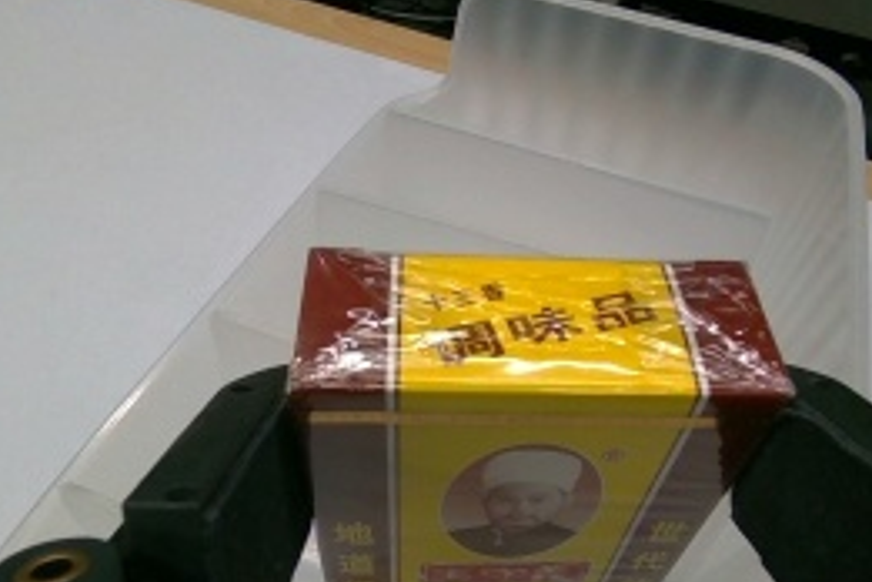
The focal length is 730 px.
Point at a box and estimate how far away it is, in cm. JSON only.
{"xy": [539, 399], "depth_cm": 7.4}
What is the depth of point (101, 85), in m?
0.340
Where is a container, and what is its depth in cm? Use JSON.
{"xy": [623, 135], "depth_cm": 25.1}
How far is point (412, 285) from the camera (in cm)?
8.0
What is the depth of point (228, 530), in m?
0.065
